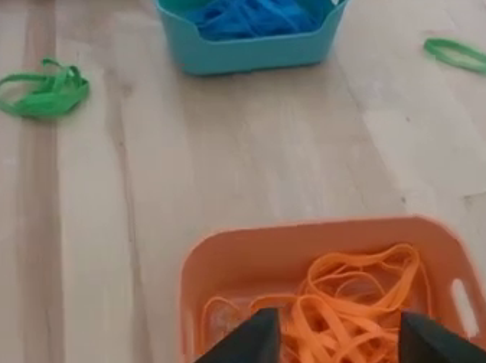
Gripper needs to face the teal basket at <205, 58>. What's the shift across and up/down in cm?
Go 8.5cm to the left and 6.7cm up.

distance camera the orange basket at <247, 264>
[cm]
26.4cm from the camera.

From the wrist camera view, is the orange basket at <247, 264> on the gripper's left side?
Yes.

How far in front of the tool tip does the teal basket at <205, 58> sit along the gripper's pointing direction, ignoring sideways offset in cm?
Roughly 30.1cm ahead of the tips.

